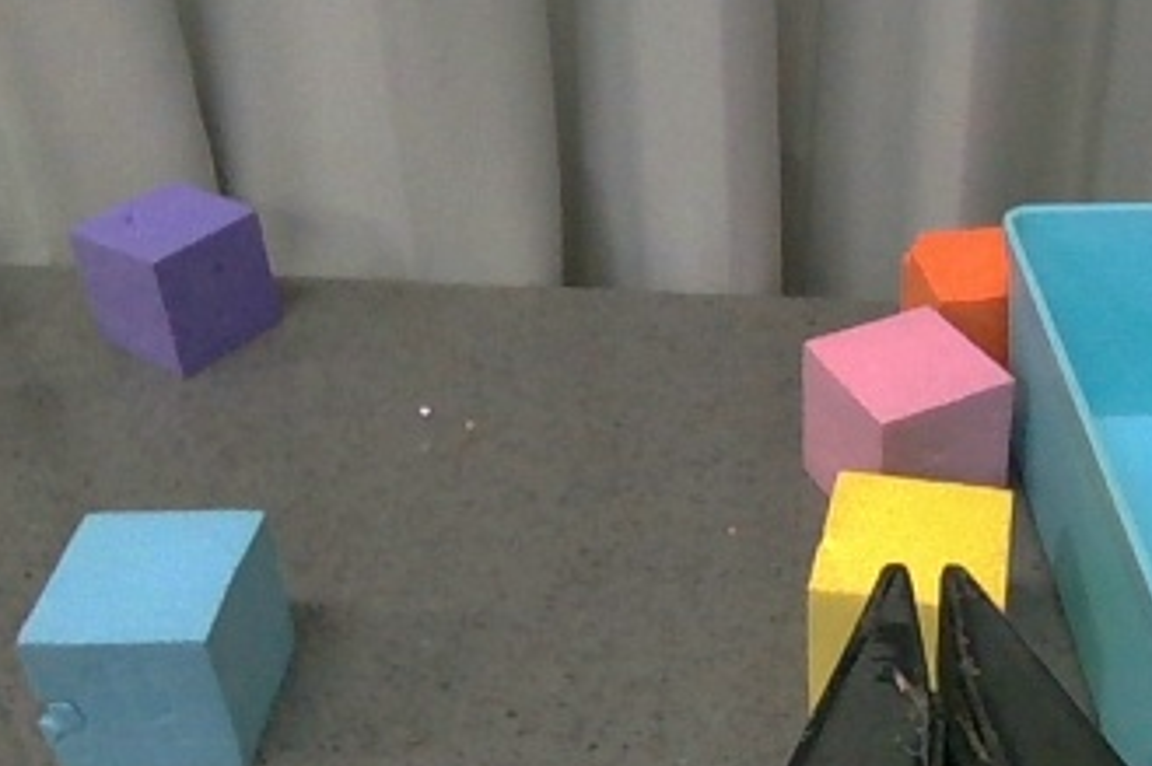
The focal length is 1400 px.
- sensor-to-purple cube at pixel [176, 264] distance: 623 mm
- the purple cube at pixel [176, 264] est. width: 84 mm
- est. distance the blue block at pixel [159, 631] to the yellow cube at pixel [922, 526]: 234 mm
